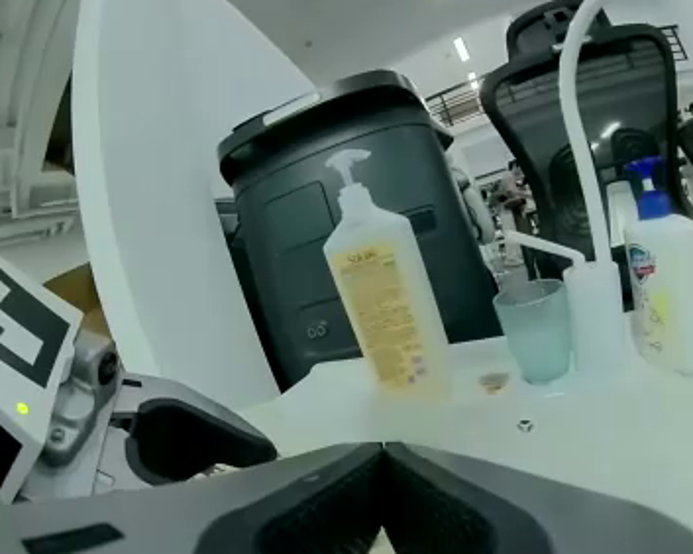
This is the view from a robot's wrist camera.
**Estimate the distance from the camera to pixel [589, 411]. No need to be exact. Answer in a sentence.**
I'd say 217 mm.

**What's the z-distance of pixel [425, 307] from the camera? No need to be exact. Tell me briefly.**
Close to 307 mm.

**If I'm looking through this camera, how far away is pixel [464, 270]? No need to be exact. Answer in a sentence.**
It's roughly 578 mm from the lens.

